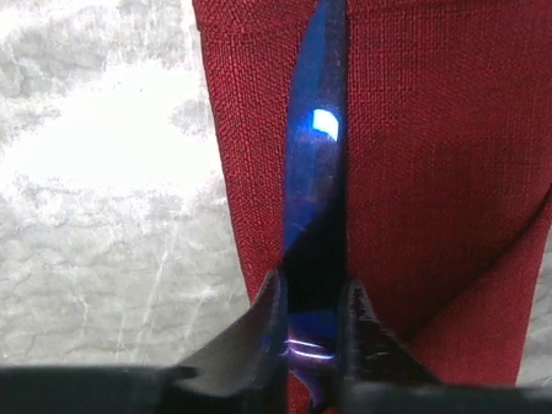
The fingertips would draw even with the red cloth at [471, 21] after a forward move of 3 cm.
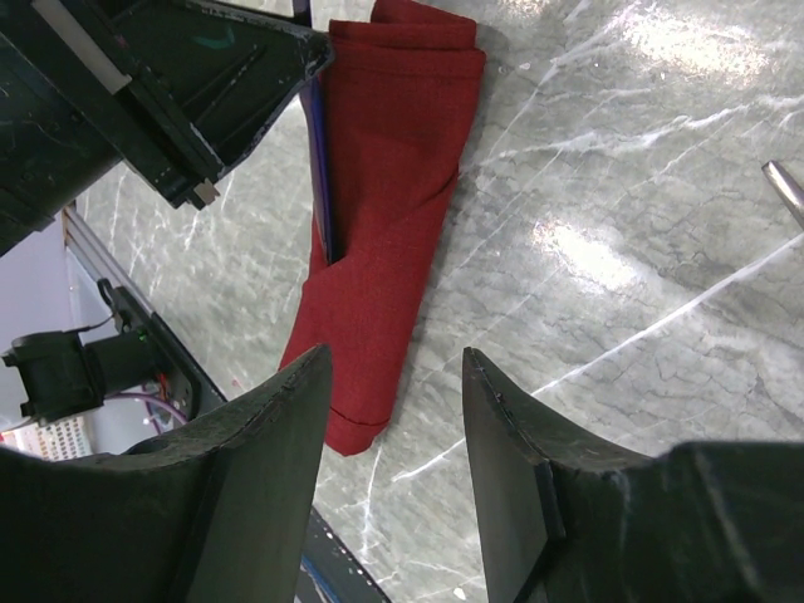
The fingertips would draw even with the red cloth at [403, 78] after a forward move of 13 cm.
